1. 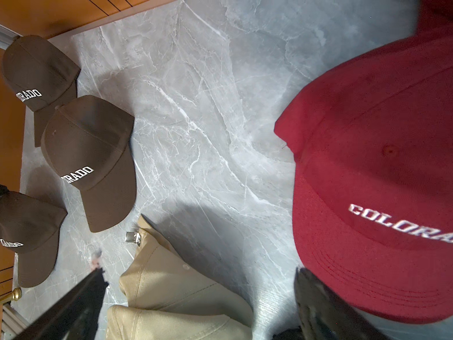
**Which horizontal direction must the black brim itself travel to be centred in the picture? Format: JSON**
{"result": "right"}

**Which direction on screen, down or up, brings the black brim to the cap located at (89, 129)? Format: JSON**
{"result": "up"}

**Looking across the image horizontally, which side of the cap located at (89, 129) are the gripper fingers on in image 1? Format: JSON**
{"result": "right"}

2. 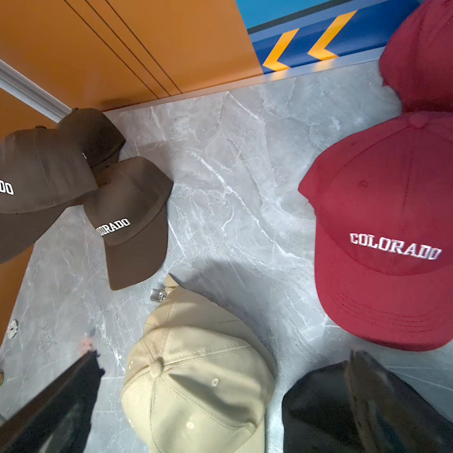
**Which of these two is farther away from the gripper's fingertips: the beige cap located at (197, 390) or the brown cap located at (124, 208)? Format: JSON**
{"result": "brown cap"}

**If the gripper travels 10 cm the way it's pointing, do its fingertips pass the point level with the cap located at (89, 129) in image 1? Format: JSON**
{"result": false}

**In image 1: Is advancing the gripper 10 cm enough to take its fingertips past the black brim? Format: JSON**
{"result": false}

